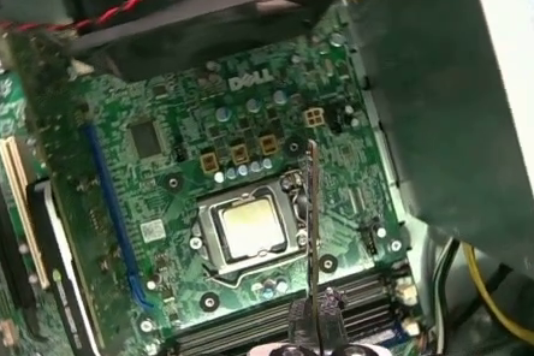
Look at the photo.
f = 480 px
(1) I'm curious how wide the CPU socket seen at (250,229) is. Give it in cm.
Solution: Measured across, the CPU socket seen at (250,229) comes to 5.7 cm.
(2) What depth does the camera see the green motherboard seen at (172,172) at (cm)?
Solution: From the lens, the green motherboard seen at (172,172) is about 28.4 cm away.
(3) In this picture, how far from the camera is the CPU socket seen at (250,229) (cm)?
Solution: The distance between the lens and the CPU socket seen at (250,229) is 28.2 cm.
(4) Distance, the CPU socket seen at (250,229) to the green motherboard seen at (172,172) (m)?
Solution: Taking depth into account, the CPU socket seen at (250,229) and the green motherboard seen at (172,172) are 0.057 m apart.
